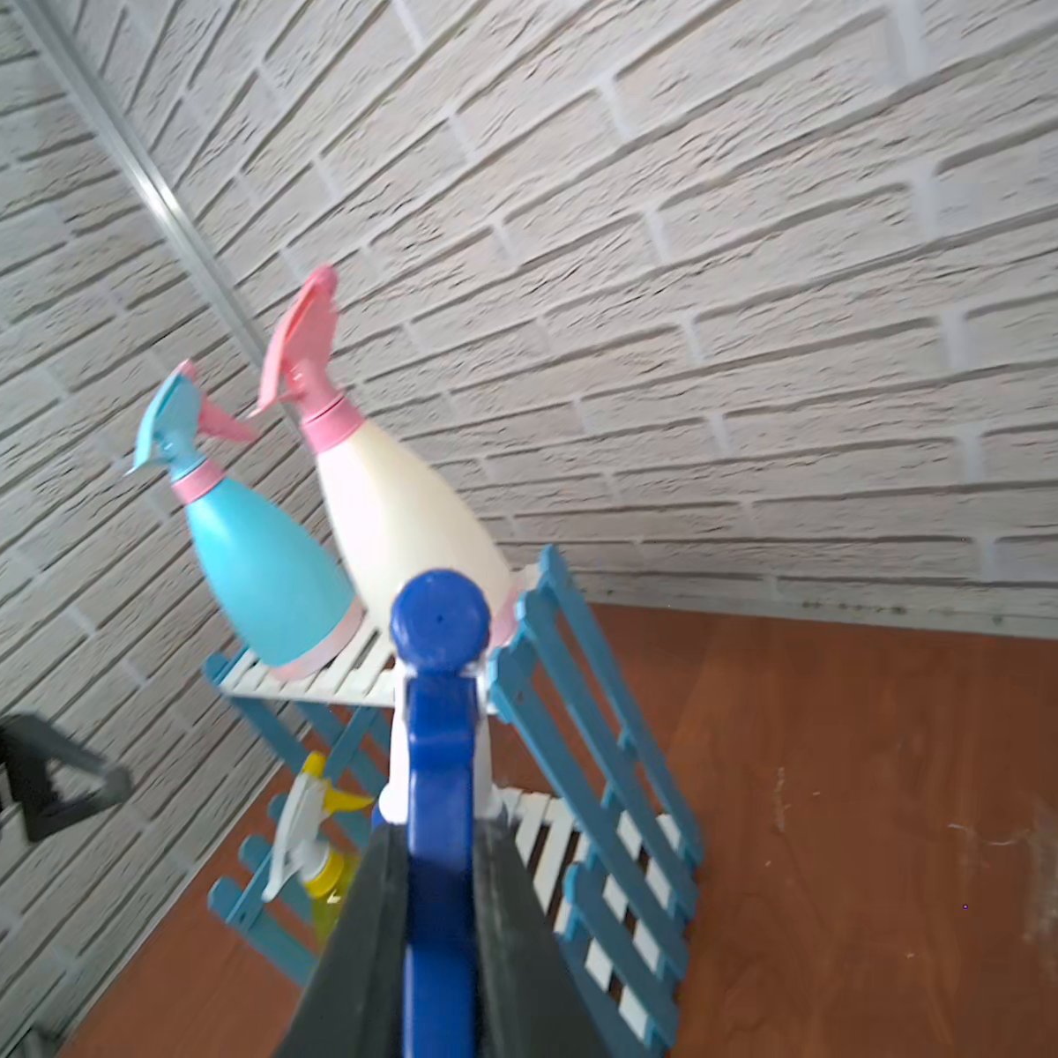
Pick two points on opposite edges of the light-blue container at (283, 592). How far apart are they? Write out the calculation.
True span ≈ 20.9 cm
Edges: (155, 396), (328, 661)
Apparent span = √((328 - 155)² + (661 - 396)²) = 316 px
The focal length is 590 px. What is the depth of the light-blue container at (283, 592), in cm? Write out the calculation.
Depth = focal length · true span / apparent span = 590 · 20.9 / 316 = 39.0 cm
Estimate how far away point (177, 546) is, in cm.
83.7
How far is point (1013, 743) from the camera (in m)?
0.434
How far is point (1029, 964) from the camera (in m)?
0.346
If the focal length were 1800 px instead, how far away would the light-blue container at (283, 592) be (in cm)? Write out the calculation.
Depth = focal length · true span / apparent span = 1800 · 20.9 / 316 = 119.1 cm
